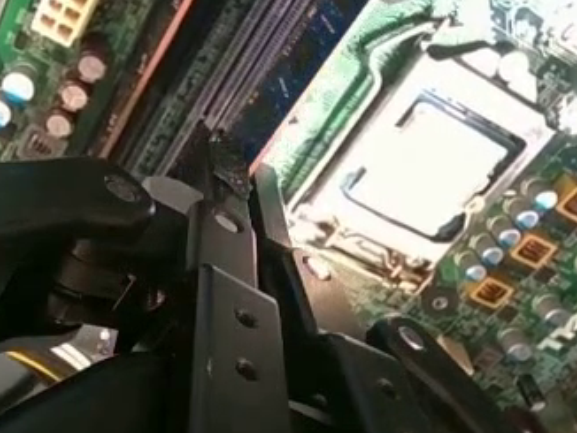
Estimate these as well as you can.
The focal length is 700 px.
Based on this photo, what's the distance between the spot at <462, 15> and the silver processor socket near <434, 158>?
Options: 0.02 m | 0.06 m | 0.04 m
0.04 m
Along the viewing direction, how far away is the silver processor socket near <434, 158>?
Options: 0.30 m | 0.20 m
0.20 m
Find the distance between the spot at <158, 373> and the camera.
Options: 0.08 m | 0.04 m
0.08 m
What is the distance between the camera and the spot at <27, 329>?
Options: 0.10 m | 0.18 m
0.10 m
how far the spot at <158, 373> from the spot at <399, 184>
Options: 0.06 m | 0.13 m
0.13 m
